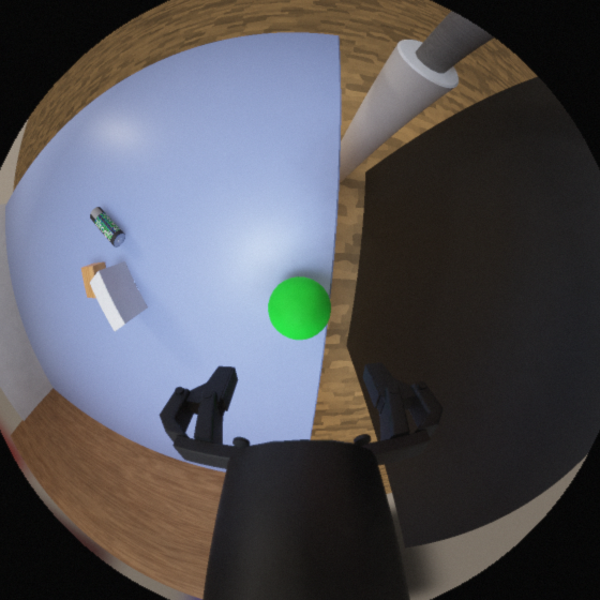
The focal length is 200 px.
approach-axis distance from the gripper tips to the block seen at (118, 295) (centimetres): 8.2
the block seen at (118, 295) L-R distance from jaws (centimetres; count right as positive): -20.9
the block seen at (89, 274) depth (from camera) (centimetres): 16.8
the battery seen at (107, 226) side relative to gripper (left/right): left
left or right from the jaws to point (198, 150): left
